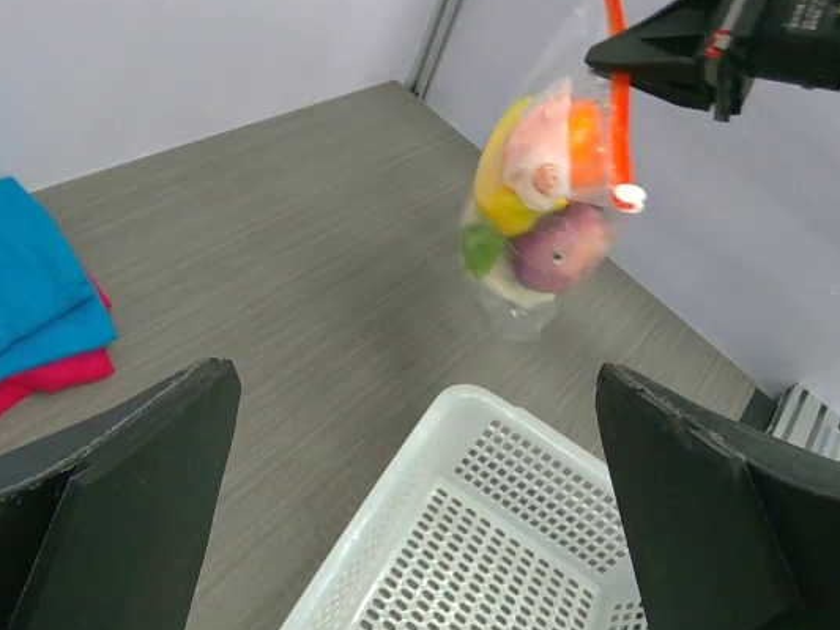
Do we move right or left to line up with the bag at (555, 188)? Answer: right
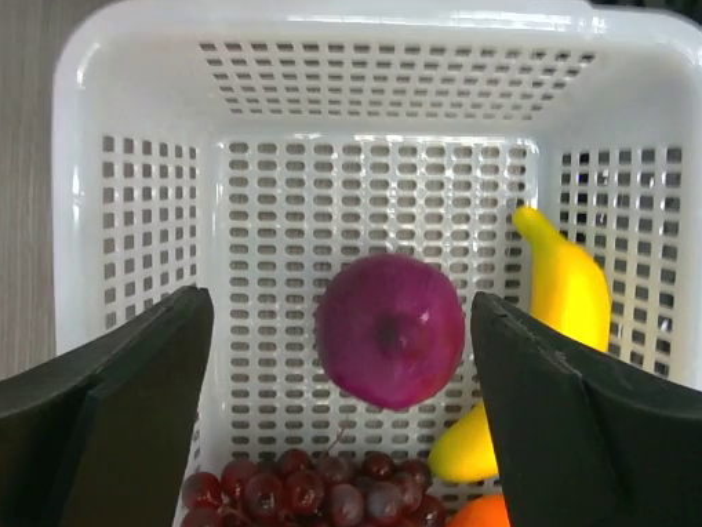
Do we move right or left to line up with the yellow banana at (568, 291)? Answer: right
